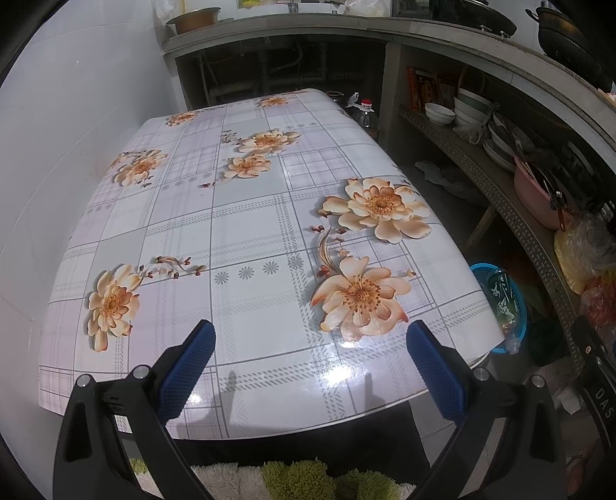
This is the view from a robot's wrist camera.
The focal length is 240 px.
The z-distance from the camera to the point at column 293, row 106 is 0.493 meters.
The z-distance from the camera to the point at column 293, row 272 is 0.221 meters.
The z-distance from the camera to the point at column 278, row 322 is 0.193 meters.
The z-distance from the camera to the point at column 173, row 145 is 0.410 meters.
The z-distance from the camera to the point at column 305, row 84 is 1.108 meters.
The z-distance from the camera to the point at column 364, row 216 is 0.259 meters.
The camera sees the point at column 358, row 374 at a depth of 0.165 meters.
